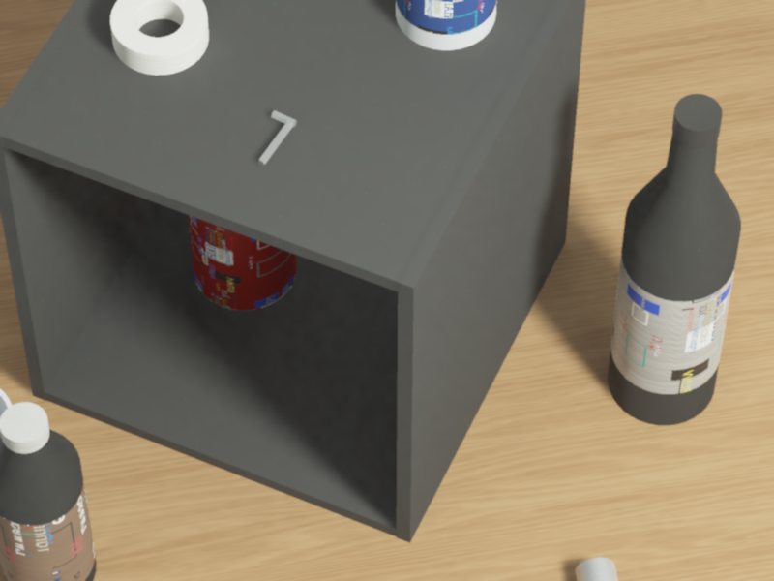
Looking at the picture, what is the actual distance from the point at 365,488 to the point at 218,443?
0.355ft

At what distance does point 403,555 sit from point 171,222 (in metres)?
0.321

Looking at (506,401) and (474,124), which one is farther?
(506,401)

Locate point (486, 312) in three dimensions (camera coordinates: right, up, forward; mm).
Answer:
(67, -15, 1991)

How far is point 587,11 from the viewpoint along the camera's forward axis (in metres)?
2.294

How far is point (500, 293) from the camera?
2015mm

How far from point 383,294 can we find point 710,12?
373mm

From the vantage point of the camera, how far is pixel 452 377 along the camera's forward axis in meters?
1.962

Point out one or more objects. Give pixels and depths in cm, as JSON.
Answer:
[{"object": "bottle", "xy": [42, 502], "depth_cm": 188.4}]

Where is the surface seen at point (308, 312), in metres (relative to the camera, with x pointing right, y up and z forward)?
(-0.056, -0.016, 2.117)

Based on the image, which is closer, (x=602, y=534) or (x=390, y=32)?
(x=390, y=32)

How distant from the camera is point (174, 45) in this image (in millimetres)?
1860

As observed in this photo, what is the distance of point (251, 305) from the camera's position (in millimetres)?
2108

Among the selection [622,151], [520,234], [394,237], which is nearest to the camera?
[394,237]

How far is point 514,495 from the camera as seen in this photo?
2041mm

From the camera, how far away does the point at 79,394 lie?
2076 mm

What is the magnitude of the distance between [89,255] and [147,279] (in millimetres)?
77

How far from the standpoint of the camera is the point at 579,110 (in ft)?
7.339
